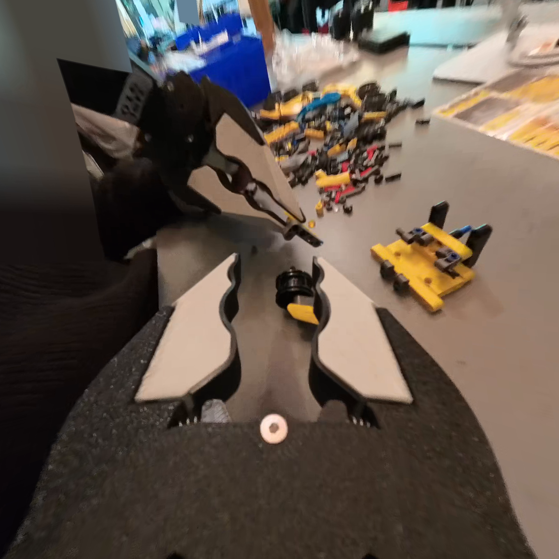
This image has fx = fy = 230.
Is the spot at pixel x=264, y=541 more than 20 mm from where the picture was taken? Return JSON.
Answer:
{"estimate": true}
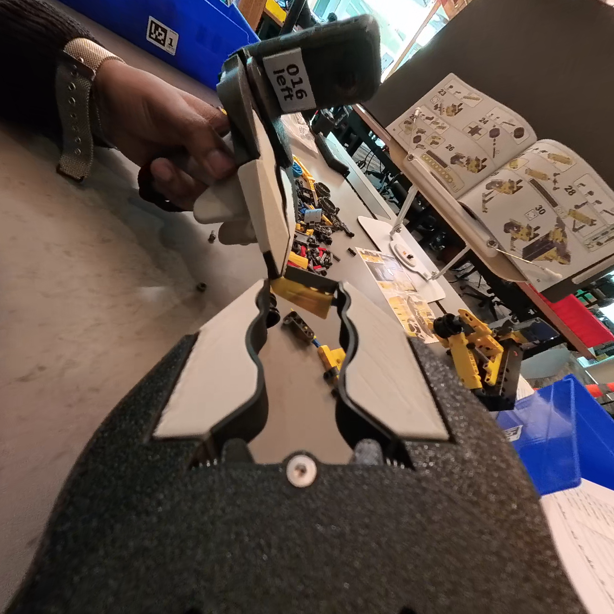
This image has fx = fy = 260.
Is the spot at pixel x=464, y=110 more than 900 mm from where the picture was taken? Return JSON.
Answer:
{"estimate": false}
